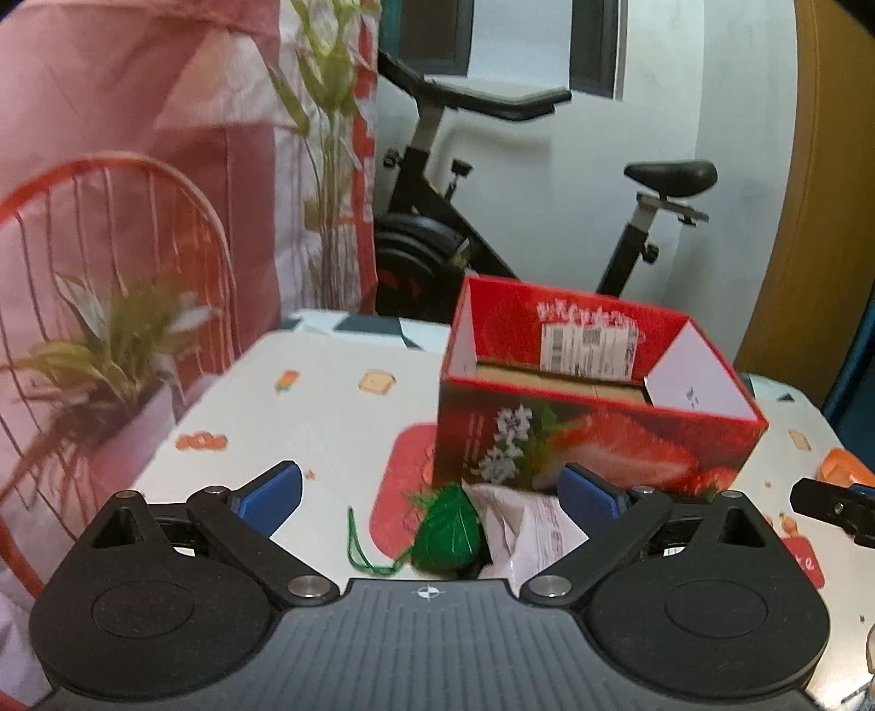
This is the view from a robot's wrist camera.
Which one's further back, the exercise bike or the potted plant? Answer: the exercise bike
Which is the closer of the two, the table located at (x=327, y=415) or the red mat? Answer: the red mat
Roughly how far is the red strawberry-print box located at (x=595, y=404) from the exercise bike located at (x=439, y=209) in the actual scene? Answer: 32.2in
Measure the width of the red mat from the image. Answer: 1.7in
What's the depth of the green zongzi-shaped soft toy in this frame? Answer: 11.2in
